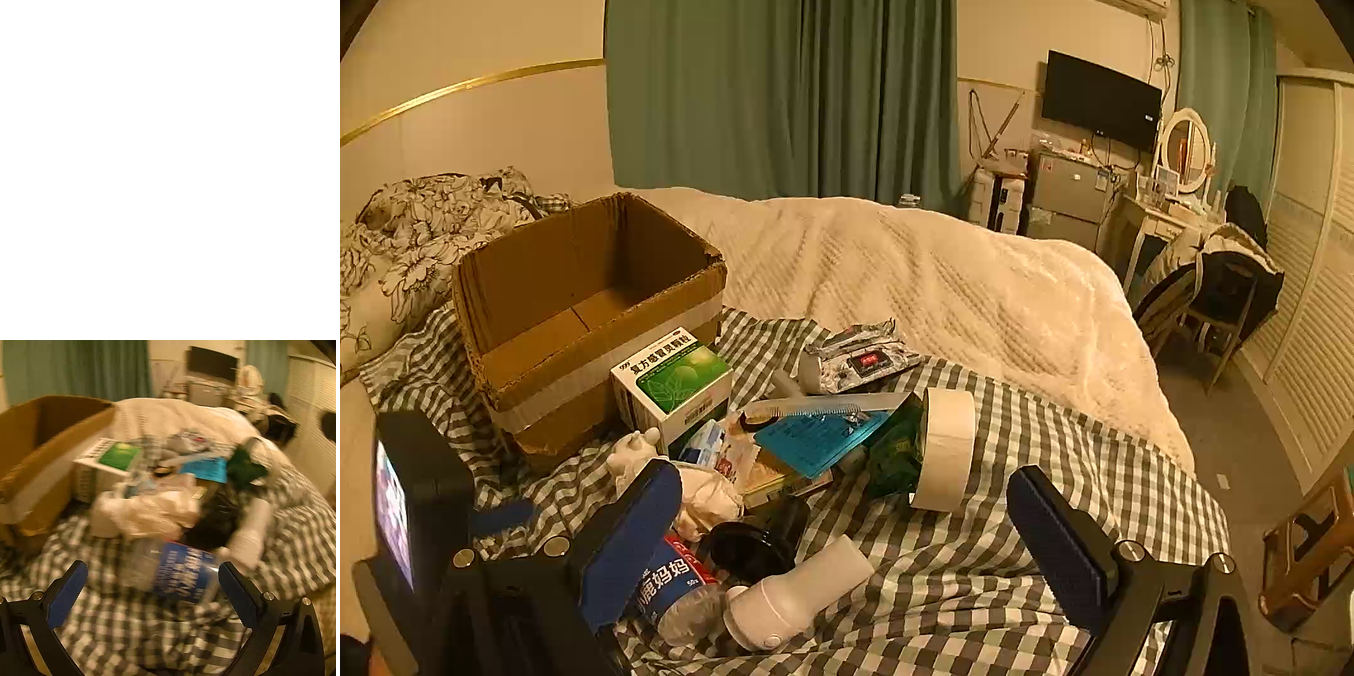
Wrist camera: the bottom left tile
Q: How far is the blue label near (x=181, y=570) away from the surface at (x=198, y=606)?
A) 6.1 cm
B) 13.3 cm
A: A
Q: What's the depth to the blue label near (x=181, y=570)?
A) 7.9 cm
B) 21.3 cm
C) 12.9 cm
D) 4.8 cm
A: C
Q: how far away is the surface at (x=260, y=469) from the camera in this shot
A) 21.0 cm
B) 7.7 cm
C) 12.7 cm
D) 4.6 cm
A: A
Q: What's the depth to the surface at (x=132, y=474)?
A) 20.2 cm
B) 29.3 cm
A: A
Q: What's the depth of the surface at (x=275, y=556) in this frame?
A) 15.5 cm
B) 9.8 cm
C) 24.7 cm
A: A
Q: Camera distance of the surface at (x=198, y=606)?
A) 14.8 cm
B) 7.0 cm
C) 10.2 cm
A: A
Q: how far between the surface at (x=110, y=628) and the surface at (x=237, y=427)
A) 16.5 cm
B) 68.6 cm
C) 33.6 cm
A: B
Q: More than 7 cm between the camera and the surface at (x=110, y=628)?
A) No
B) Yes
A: B
